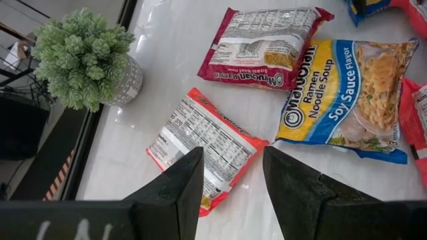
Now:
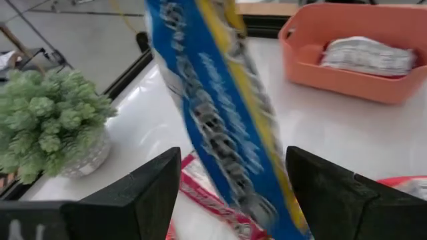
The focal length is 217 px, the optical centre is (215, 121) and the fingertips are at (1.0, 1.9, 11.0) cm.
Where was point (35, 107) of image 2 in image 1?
[71, 44]
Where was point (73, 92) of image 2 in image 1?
[91, 26]
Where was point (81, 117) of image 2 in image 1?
[108, 43]
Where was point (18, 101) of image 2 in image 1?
[55, 47]
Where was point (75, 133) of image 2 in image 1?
[110, 61]
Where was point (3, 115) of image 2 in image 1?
[52, 62]
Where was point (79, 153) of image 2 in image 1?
[120, 75]
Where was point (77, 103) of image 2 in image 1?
[99, 35]
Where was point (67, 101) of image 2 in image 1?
[90, 35]
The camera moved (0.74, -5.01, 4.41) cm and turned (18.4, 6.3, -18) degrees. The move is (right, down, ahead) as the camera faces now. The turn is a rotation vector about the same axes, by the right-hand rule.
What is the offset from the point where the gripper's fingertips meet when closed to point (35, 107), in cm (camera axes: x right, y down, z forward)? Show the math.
Match in image 1: (71, 44)
Lens distortion: small
With the camera's turn undone = (71, 44) rotated by (-18.4, -6.3, 18) degrees = (70, 70)
Disparity in y = 70 - 107 = -37 px
Pixels from centre = 70 - 121 = -51 px
Depth = (focal length * move down - pixels from centre * move ahead) / disparity = (217 * (-5.01) - (-51) * 4.41) / (-37) = (-1087.17 - (-224.91)) / (-37) = -862.26 / (-37) = 23.3 cm
Right of the camera: about -19.6 cm
Down from the camera: about -1.6 cm
From the fingertips = (right, down, depth) - fingertips = (-19.6, -1.6, 23.3) - (1.0, 1.9, 11.0) = (-20.6, -3.5, 12.3) cm
Between the fingers? no
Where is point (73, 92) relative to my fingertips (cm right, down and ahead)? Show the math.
Match in image 1: (91, 26)
Lens distortion: small
With the camera's turn undone = (91, 26) rotated by (-18.4, -6.3, 18) degrees = (97, 62)
Disparity in y = 62 - 92 = -30 px
Pixels from centre = 62 - 121 = -59 px
Depth = (focal length * move down - pixels from centre * move ahead) / disparity = (217 * (-5.01) - (-59) * 4.41) / (-30) = (-1087.17 - (-260.19)) / (-30) = -826.98 / (-30) = 27.6 cm
Right of the camera: about -18.2 cm
Down from the camera: about -3.8 cm
From the fingertips = (right, down, depth) - fingertips = (-18.2, -3.8, 27.6) - (1.0, 1.9, 11.0) = (-19.2, -5.7, 16.6) cm
Between the fingers? no
